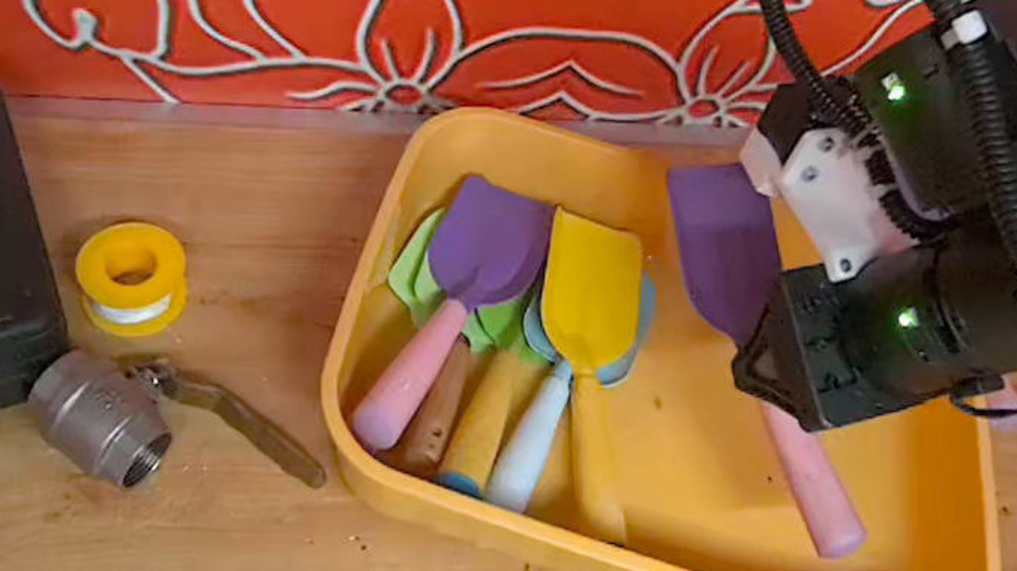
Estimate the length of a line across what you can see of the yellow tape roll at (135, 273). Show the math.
Physical size ≈ 6.2 cm
Edge pixels: (131, 222), (131, 336)
Size in the image = 336 - 222 = 114 px
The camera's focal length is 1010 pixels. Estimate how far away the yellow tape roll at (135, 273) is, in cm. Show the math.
Depth = focal length × physical size / size in the image = 1010 × 6.2 / 114 = 54.9 cm
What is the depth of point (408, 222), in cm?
62.0
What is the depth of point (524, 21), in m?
0.695
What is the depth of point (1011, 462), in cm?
63.9
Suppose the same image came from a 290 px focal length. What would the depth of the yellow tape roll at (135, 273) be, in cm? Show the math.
Depth = focal length × physical size / size in the image = 290 × 6.2 / 114 = 15.8 cm
